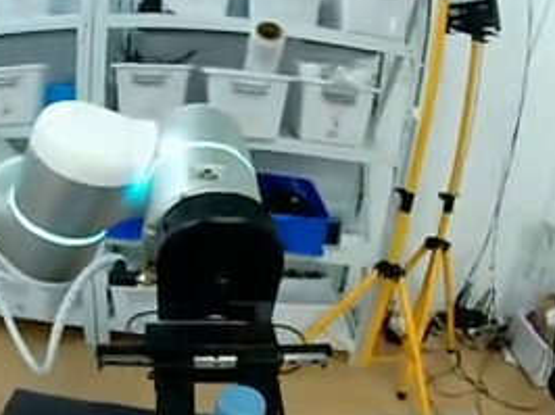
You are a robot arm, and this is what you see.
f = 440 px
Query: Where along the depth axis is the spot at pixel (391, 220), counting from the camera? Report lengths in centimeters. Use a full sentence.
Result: Along the camera's viewing axis, the spot at pixel (391, 220) is 167.7 centimeters out.
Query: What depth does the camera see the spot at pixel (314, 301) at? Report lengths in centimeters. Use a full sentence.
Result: The camera is separated from the spot at pixel (314, 301) by 192.1 centimeters.
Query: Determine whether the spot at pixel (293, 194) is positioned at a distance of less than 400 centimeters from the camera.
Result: yes
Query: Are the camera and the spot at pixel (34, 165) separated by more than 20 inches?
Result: no
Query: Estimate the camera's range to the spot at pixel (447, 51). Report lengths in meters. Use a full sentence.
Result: The estimated depth of the spot at pixel (447, 51) from the camera is 1.992 meters.
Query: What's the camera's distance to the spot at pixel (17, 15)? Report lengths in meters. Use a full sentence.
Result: The estimated depth of the spot at pixel (17, 15) from the camera is 1.403 meters.
